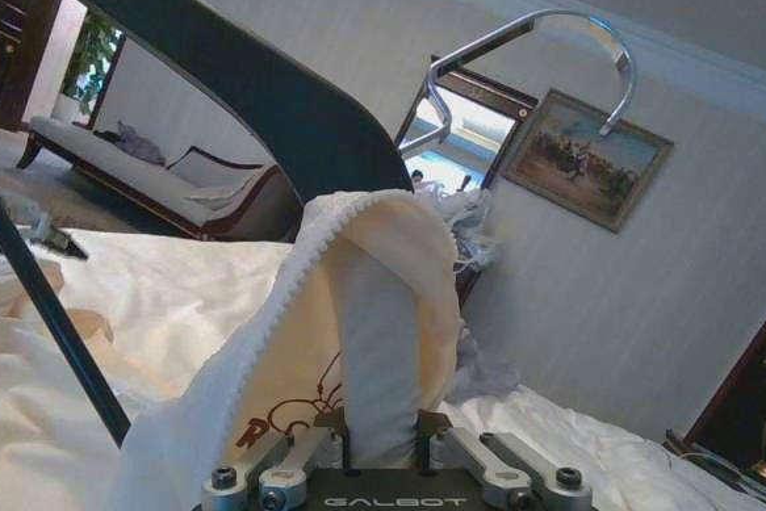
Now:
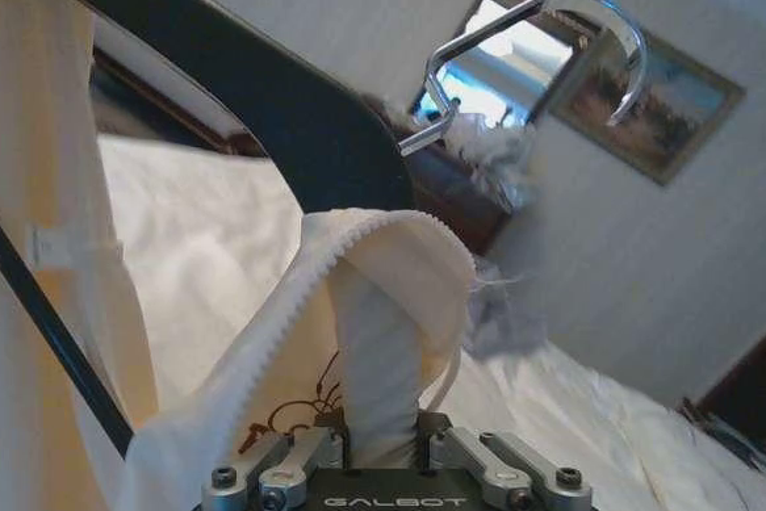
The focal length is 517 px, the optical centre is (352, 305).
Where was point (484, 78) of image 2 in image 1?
[441, 152]
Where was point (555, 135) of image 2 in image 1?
[509, 197]
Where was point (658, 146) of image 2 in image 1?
[606, 198]
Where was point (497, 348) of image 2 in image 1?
[470, 394]
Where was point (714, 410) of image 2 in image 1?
[697, 441]
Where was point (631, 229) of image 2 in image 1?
[593, 275]
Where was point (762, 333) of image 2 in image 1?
[733, 361]
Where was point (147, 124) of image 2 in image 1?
[125, 222]
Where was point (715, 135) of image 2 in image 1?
[654, 184]
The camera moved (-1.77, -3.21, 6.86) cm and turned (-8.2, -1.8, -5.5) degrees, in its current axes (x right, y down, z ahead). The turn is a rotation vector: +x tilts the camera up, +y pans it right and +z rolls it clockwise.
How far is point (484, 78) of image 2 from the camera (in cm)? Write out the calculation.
Match in image 1: (441, 152)
Lens distortion: small
Corrected for the turn = (441, 152) rotated by (8.2, 1.8, 5.5) degrees = (482, 77)
Disparity in x = 482 - 484 = -2 px, too small to triangulate
Depth by eye: about 315.8 cm
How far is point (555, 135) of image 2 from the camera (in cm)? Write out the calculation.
Match in image 1: (509, 197)
Lens distortion: small
Corrected for the turn = (509, 197) rotated by (8.2, 1.8, 5.5) degrees = (547, 133)
Disparity in x = 547 - 555 = -8 px, too small to triangulate
Depth by eye: about 312.4 cm
